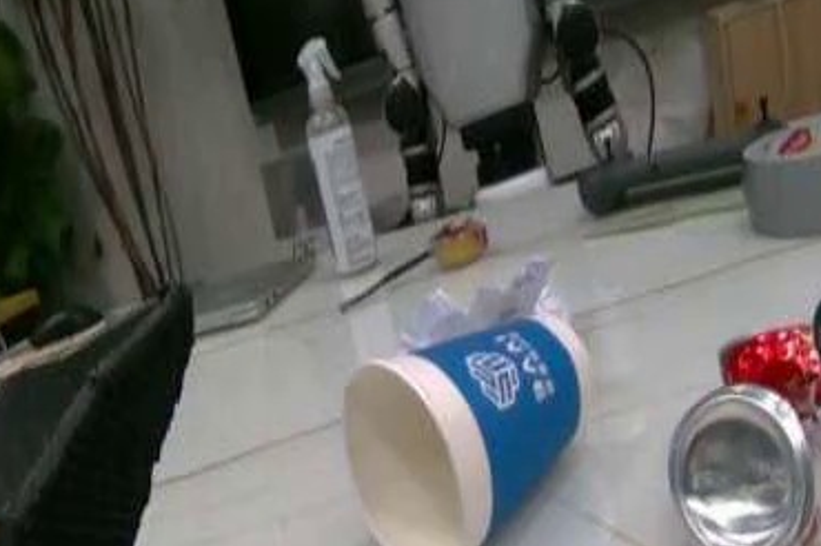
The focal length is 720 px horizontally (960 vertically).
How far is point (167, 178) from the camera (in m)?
2.99
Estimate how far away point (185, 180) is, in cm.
297.4
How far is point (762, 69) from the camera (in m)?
2.06
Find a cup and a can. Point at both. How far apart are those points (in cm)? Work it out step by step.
Cup: at (467, 442), depth ≈ 31.7 cm
Can: at (755, 460), depth ≈ 27.7 cm
Offset across the image ≈ 11.0 cm
Depth offset = 31.7 − 27.7 = 4.0 cm
Total distance = √(offset across the image² + depth offset²) = √(11.0² + 4.0²) = 11.7 cm
